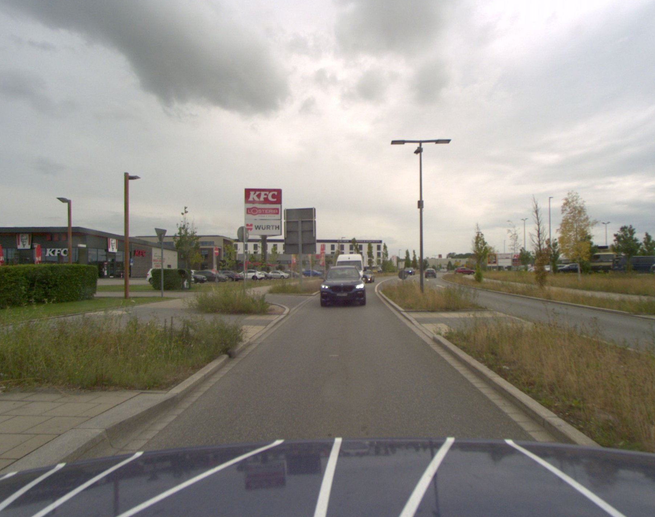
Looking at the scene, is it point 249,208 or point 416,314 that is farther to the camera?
point 249,208

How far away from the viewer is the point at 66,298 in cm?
1341

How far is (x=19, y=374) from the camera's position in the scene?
399cm

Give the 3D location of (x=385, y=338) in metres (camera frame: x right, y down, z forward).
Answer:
(1.36, 1.85, 7.50)

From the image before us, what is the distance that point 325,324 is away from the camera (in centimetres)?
980

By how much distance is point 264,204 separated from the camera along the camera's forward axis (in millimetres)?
75520

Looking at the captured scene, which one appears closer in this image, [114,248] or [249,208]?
[114,248]

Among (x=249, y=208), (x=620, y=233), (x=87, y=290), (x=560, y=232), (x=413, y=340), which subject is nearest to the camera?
(x=413, y=340)

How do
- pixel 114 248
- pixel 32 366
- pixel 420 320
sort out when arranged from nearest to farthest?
1. pixel 32 366
2. pixel 420 320
3. pixel 114 248

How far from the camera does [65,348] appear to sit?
16.9 feet

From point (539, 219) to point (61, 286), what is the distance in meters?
22.5

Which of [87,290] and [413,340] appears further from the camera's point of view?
[87,290]

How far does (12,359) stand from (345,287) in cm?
1030

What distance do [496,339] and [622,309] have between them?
9.39m

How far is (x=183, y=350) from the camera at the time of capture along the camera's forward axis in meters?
6.05

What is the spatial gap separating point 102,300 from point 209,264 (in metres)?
63.4

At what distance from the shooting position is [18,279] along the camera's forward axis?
11862 millimetres

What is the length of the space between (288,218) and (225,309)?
15.7 m

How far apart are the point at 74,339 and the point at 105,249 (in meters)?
49.3

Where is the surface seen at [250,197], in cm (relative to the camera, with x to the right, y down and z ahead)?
(-1688, -1342, 7553)

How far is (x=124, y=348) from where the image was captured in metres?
5.65

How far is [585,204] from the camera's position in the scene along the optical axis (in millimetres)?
24256

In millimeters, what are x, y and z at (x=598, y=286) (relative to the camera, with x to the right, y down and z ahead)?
(16633, 1702, 19629)
